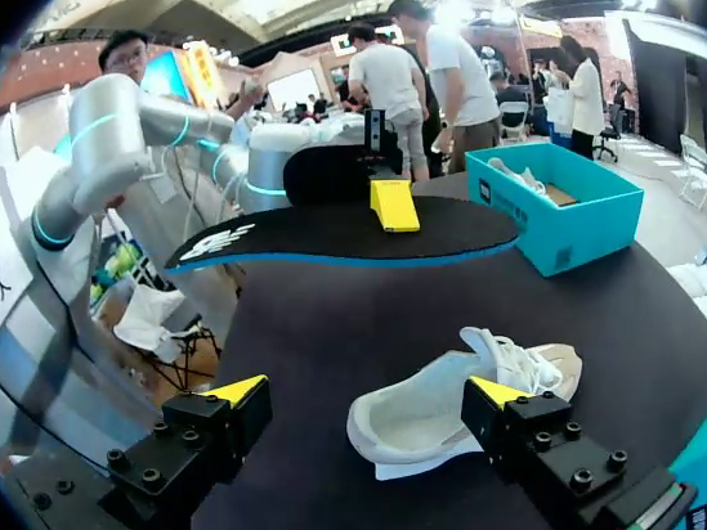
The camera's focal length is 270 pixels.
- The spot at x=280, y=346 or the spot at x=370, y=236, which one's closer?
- The spot at x=370, y=236
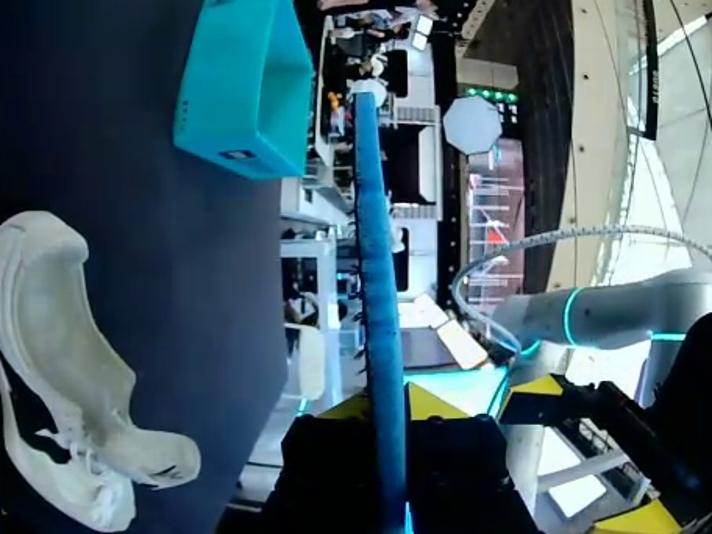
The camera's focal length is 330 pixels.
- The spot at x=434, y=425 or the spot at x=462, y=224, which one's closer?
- The spot at x=434, y=425
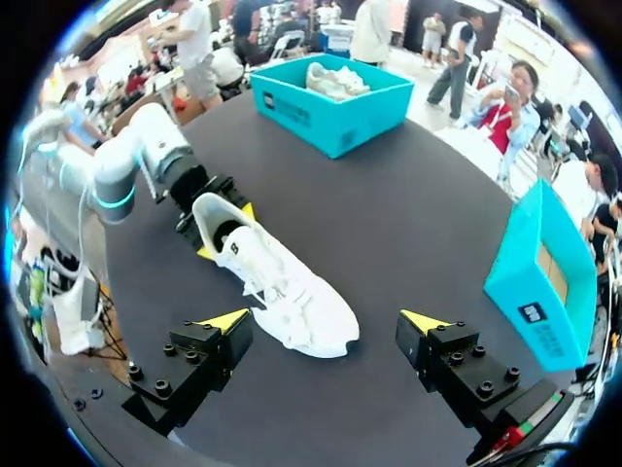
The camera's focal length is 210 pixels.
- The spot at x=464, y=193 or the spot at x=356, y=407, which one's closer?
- The spot at x=356, y=407
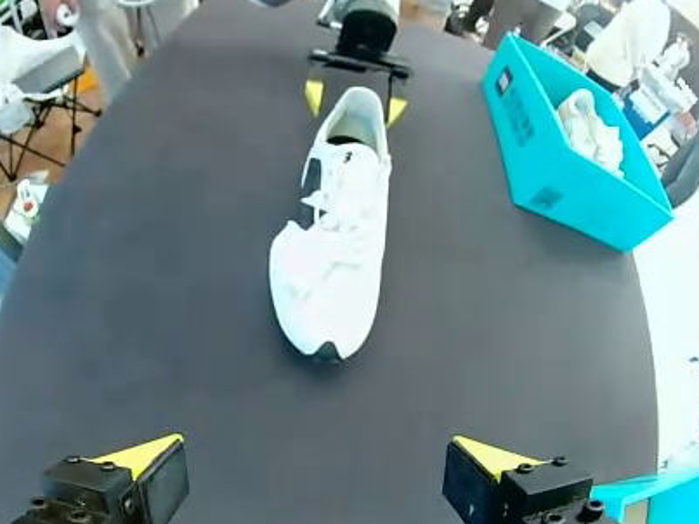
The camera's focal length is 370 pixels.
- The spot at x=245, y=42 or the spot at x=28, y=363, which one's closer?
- The spot at x=28, y=363
